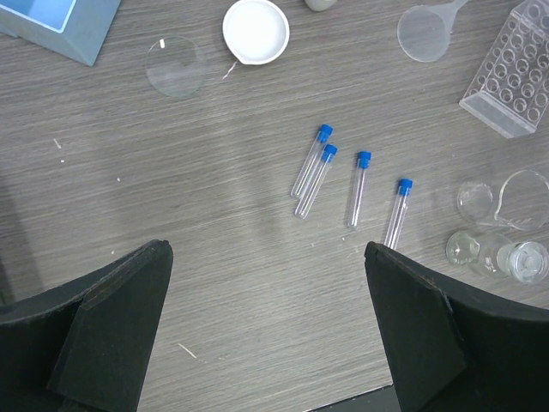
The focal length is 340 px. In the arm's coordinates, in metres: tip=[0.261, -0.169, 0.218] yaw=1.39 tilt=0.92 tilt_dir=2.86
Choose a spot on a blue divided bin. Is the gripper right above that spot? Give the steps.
Blue divided bin: pixel (71, 27)
Spot straight below the gripper: (245, 232)
Gap right in the image ≈ -0.146 m
Gap up in the image ≈ 0.171 m
Image right, in the arm's axes = (cos(yaw), sin(yaw)) = (cos(1.39), sin(1.39)) = (0.180, 0.984)
Image up, in the arm's axes = (-sin(yaw), cos(yaw)) = (-0.984, 0.180)
Move = gap right · image right + gap up · image up = -0.146 · (0.180, 0.984) + 0.171 · (-0.984, 0.180) = (-0.195, -0.113) m
Target = tip + move = (0.261, -0.169) + (-0.195, -0.113) = (0.066, -0.282) m
Distance to move = √((-0.195)² + (-0.113)²) = 0.225 m
Lined up (within 0.02 m)? 0.225 ≥ 0.02, so no
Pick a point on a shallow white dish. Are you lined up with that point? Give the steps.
Shallow white dish: pixel (256, 27)
Spot straight below the gripper: (245, 232)
Gap right in the image ≈ 0.009 m
Gap up in the image ≈ 0.207 m
Image right, in the arm's axes = (cos(yaw), sin(yaw)) = (cos(1.39), sin(1.39)) = (0.180, 0.984)
Image up, in the arm's axes = (-sin(yaw), cos(yaw)) = (-0.984, 0.180)
Move = gap right · image right + gap up · image up = 0.009 · (0.180, 0.984) + 0.207 · (-0.984, 0.180) = (-0.202, 0.046) m
Target = tip + move = (0.261, -0.169) + (-0.202, 0.046) = (0.059, -0.123) m
Distance to move = √((-0.202)² + 0.046²) = 0.207 m
Lined up (within 0.02 m)? 0.207 ≥ 0.02, so no
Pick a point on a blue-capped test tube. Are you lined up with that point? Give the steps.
Blue-capped test tube: pixel (324, 132)
Spot straight below the gripper: (245, 232)
Gap right in the image ≈ 0.082 m
Gap up in the image ≈ 0.104 m
Image right, in the arm's axes = (cos(yaw), sin(yaw)) = (cos(1.39), sin(1.39)) = (0.180, 0.984)
Image up, in the arm's axes = (-sin(yaw), cos(yaw)) = (-0.984, 0.180)
Move = gap right · image right + gap up · image up = 0.082 · (0.180, 0.984) + 0.104 · (-0.984, 0.180) = (-0.088, 0.099) m
Target = tip + move = (0.261, -0.169) + (-0.088, 0.099) = (0.173, -0.070) m
Distance to move = √((-0.088)² + 0.099²) = 0.132 m
Lined up (within 0.02 m)? 0.132 ≥ 0.02, so no
